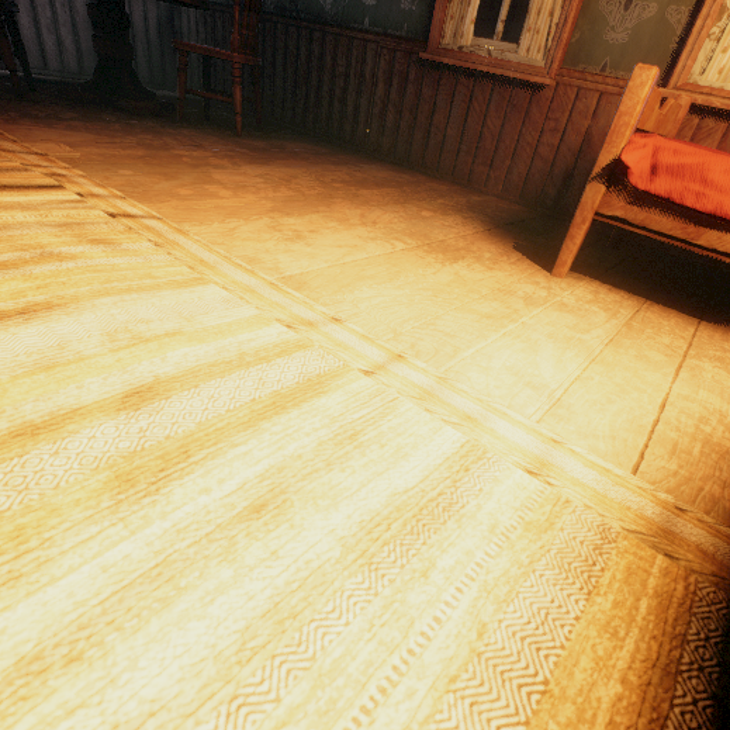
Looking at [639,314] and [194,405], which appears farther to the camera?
[639,314]

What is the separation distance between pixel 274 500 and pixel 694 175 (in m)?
1.90

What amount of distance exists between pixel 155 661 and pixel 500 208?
10.8 ft

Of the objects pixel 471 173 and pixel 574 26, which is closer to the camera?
pixel 574 26

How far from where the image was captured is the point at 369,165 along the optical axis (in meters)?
3.73

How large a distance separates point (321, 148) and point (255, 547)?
3.98 m

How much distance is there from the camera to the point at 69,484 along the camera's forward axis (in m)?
0.66

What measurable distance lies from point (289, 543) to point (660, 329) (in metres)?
1.74

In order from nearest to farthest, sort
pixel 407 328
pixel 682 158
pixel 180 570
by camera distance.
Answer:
pixel 180 570, pixel 407 328, pixel 682 158

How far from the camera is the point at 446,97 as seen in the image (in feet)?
11.8

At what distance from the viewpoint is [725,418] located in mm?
1220

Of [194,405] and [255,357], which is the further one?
[255,357]

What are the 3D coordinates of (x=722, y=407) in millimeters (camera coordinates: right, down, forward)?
(1072, 128, 1274)

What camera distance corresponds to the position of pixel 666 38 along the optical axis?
2.66 metres

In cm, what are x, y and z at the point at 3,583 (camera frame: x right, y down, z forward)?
(-42, 26, 54)

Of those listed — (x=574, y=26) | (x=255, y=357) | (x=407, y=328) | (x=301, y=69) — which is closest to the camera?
(x=255, y=357)

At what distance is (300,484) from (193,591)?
8.6 inches

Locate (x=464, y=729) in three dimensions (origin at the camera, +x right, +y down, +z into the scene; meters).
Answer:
(0.11, 0.40, 0.46)

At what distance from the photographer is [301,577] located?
59 cm

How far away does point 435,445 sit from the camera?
2.82 ft

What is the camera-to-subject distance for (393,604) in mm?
575

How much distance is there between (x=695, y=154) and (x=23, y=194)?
2403 millimetres

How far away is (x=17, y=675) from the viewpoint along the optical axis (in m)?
0.46
